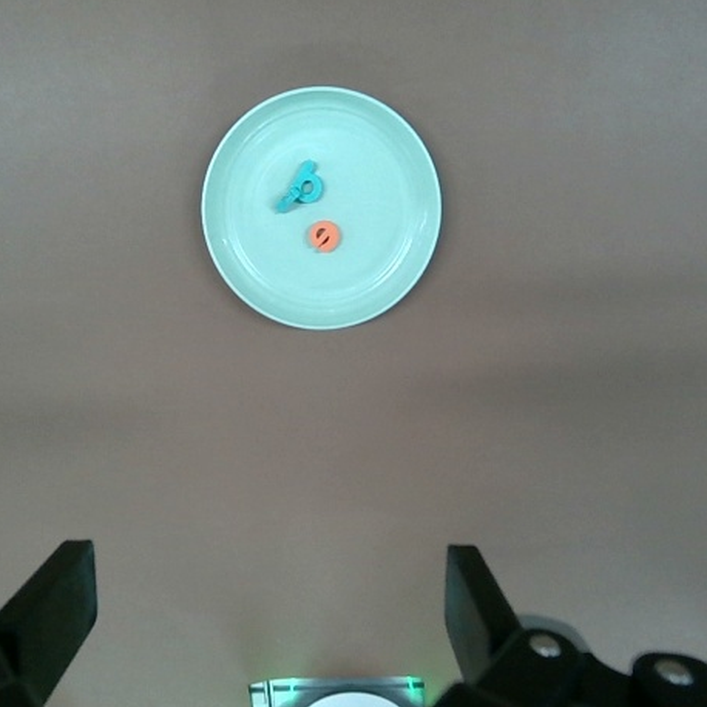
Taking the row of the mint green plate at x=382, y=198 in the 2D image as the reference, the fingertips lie below it.
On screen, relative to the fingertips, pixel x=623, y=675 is lower.
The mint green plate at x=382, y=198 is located 39.6 cm from the end effector's fingertips.
